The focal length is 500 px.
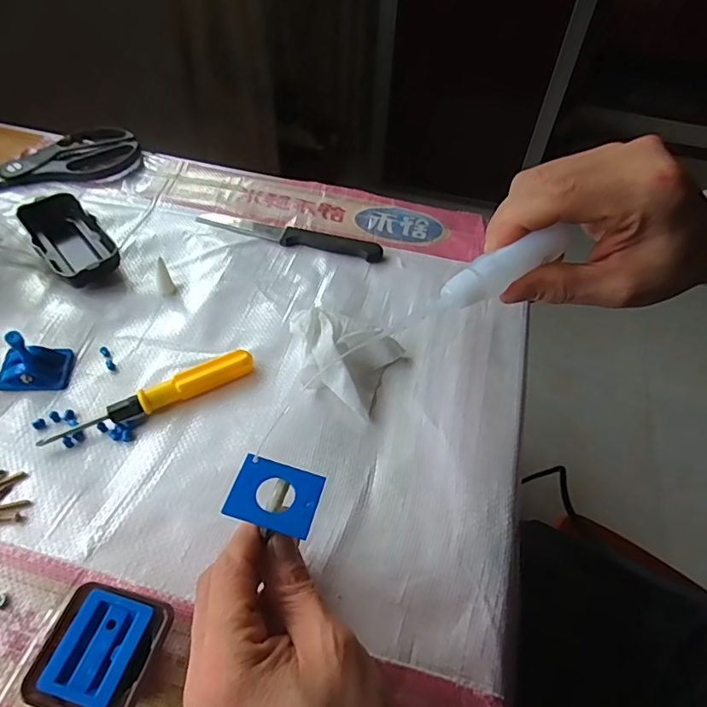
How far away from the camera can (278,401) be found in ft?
1.168

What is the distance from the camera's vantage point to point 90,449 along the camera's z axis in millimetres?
334

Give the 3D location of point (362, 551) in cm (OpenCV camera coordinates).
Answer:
(0.5, 11.7, 29.8)

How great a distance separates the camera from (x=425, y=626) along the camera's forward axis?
0.272 meters

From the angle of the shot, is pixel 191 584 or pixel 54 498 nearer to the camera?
pixel 191 584

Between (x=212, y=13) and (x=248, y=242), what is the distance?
3.981 feet

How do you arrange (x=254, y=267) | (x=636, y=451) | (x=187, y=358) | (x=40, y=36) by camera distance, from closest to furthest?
(x=187, y=358)
(x=254, y=267)
(x=40, y=36)
(x=636, y=451)

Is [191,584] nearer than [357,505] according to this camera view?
Yes

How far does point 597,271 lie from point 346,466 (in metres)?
0.188

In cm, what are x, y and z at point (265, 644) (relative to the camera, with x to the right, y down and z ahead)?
(-3.5, 11.7, 20.2)

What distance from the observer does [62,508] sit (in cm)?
30.8

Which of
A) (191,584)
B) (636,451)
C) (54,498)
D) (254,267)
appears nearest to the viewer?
(191,584)

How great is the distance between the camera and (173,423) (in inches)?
13.56

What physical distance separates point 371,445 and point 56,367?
0.769ft

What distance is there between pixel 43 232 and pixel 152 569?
33.3 cm

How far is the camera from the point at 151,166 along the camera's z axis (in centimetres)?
53.3

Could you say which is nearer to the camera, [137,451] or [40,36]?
[137,451]

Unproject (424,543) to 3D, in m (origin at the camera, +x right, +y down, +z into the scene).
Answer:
(0.043, 0.113, 0.299)

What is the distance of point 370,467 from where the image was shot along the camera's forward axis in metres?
0.330

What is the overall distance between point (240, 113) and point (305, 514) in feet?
5.300

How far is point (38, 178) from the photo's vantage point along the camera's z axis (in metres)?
0.507

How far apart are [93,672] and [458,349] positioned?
0.972 feet

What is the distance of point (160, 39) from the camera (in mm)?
1348
